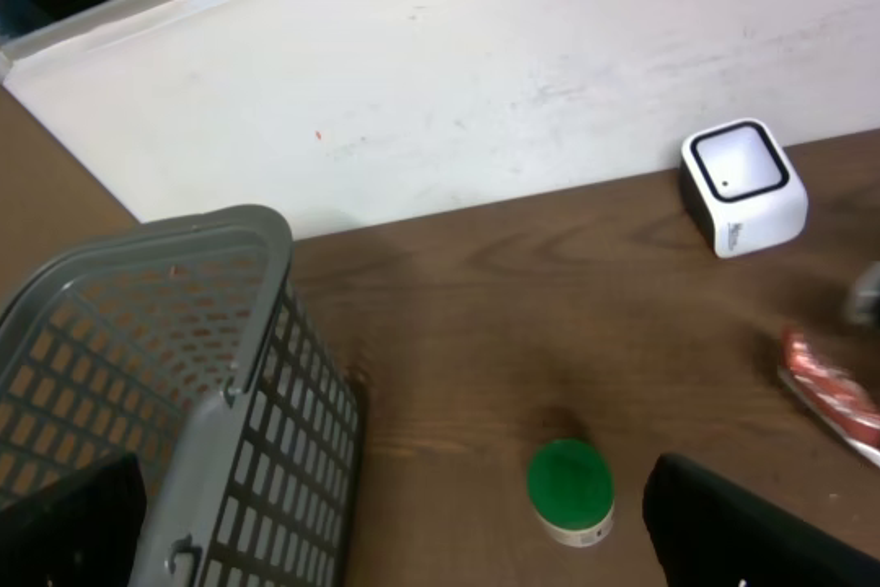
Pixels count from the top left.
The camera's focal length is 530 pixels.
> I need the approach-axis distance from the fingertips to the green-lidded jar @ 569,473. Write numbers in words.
Twenty-four centimetres.
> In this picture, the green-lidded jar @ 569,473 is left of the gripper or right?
Right.
